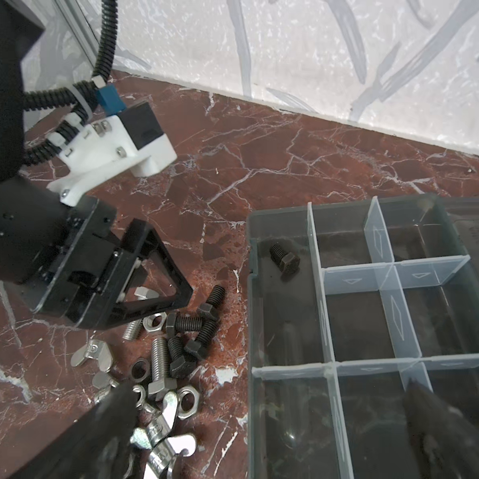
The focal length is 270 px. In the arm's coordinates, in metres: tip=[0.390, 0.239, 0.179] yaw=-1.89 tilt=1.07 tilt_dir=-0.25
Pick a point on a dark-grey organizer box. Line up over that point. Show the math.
Dark-grey organizer box: pixel (253, 290)
Spot straight below the gripper: (285, 420)
Offset right in the picture ≈ -0.023 m
Offset up in the picture ≈ 0.093 m
Picture right, in the arm's axes = (cos(yaw), sin(yaw)) = (cos(-1.89), sin(-1.89)) = (-0.314, -0.949)
Picture up, in the arm's axes = (-sin(yaw), cos(yaw)) = (0.949, -0.314)
Move = offset right × picture right + offset up × picture up = -0.023 × (-0.314, -0.949) + 0.093 × (0.949, -0.314) = (0.095, -0.007) m
New position = tip + move = (0.390, 0.239) + (0.095, -0.007) = (0.485, 0.232) m
Distance to move = √(0.095² + (-0.007)²) = 0.095 m
Lined up to begin with (within 0.02 m)? 0.095 ≥ 0.02, so no
